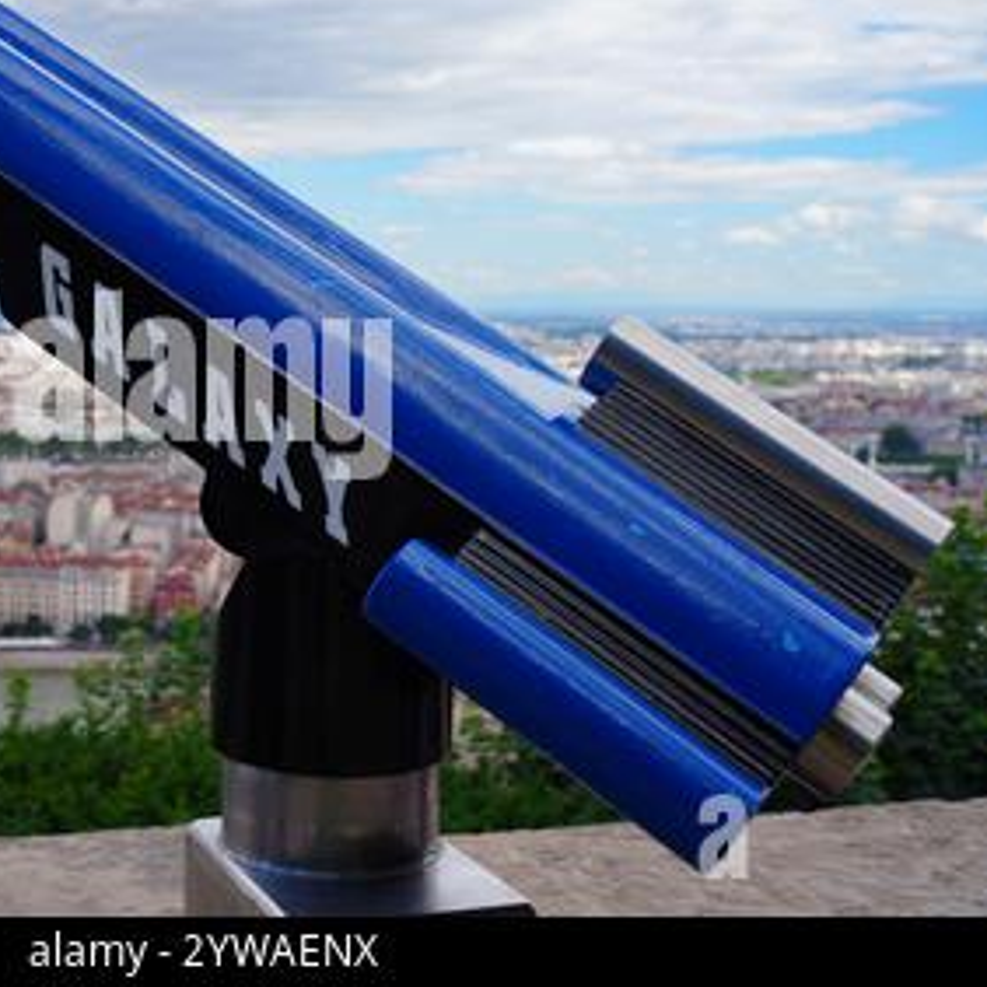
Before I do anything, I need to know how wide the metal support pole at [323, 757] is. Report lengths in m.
Something like 0.163 m.
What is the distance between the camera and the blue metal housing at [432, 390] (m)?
The camera is 1.246 m from the blue metal housing at [432, 390].
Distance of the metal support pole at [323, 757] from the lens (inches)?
The camera is 53.2 in from the metal support pole at [323, 757].
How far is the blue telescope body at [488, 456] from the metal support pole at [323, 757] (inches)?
roughly 9.1 in
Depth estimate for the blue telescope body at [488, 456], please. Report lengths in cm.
The depth is 122.8 cm.
